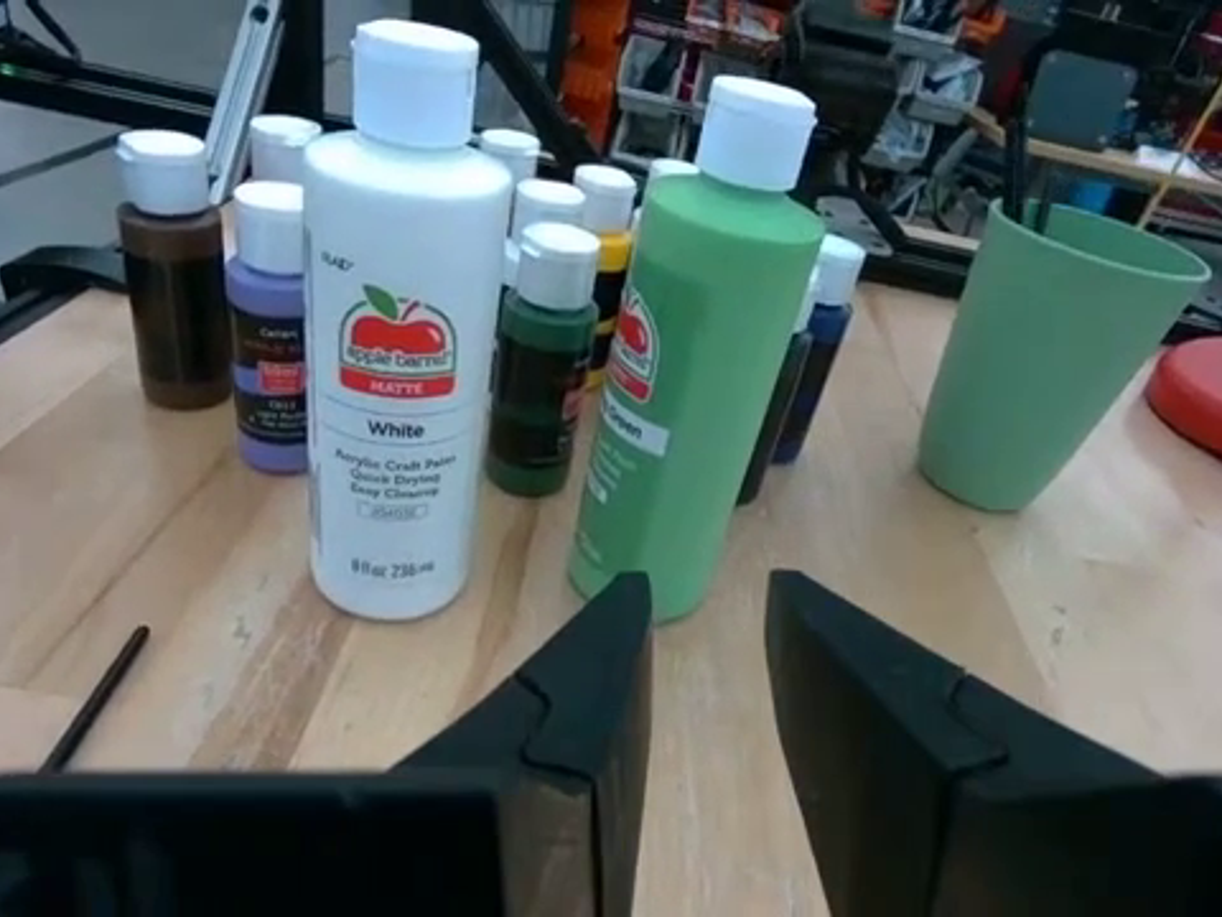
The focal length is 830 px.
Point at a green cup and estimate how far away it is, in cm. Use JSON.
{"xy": [1075, 296], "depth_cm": 30.1}
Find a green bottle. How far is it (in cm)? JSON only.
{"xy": [726, 255], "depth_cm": 20.3}
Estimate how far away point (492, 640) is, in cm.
25.7
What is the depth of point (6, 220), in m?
2.209
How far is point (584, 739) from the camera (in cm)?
6.3
